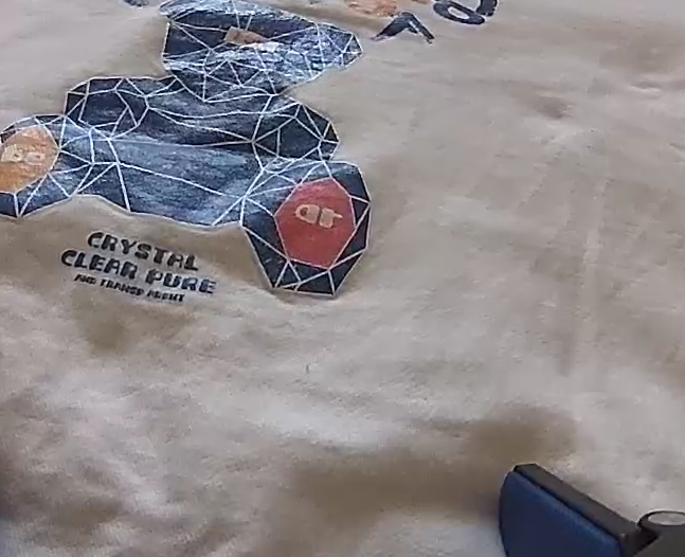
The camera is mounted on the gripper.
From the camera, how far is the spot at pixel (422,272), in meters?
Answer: 0.191 meters.
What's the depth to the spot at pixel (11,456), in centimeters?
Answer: 14.4 centimeters.
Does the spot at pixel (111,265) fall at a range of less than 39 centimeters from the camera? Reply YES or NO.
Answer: YES.
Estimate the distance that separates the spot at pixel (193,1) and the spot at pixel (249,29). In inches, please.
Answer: 1.0 inches.
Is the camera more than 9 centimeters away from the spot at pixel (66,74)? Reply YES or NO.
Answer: YES.
